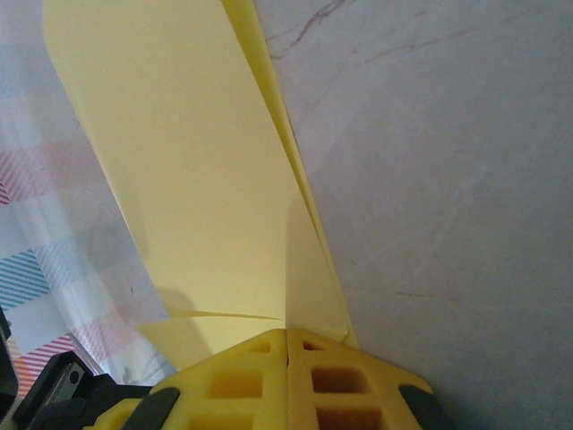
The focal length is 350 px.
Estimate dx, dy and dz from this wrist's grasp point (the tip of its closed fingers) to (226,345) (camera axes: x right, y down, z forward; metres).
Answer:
(-0.022, 0.012, 0.035)

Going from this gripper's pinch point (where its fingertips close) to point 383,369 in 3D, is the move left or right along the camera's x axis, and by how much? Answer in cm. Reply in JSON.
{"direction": "right", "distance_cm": 1.8}

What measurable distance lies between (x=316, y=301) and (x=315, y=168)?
32 mm

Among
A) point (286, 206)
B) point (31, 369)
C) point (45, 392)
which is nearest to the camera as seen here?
point (286, 206)

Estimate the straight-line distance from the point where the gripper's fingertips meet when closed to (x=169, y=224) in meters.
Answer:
0.062

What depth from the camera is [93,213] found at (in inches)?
7.87

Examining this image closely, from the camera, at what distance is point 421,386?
0.206ft

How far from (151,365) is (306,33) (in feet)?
0.750

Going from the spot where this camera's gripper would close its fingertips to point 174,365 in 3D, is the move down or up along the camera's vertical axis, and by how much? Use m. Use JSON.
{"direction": "down", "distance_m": 0.044}

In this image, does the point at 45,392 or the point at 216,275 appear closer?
the point at 216,275

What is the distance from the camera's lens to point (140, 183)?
0.133 metres

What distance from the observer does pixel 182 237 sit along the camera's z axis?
12.2cm

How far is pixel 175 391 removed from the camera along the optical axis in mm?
63

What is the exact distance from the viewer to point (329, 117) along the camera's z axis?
0.060 meters

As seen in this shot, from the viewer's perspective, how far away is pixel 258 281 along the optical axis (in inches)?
3.80

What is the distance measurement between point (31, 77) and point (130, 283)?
0.127m

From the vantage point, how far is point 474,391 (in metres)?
0.058

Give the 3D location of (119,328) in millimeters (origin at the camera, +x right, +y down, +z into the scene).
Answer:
(-122, 84, 261)

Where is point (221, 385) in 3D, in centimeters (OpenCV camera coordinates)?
(-1.2, 3.4, 7.1)

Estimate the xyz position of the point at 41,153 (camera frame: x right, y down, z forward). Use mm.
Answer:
(-172, -45, 249)

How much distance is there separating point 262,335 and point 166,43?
0.077 m

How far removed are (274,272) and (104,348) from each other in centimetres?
34.4

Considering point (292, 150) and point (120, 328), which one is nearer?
point (292, 150)

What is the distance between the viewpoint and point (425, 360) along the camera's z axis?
0.063m

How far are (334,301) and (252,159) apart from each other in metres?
0.036

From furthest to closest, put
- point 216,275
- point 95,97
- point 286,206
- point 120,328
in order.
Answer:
1. point 120,328
2. point 95,97
3. point 216,275
4. point 286,206

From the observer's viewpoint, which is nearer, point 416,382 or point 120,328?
point 416,382
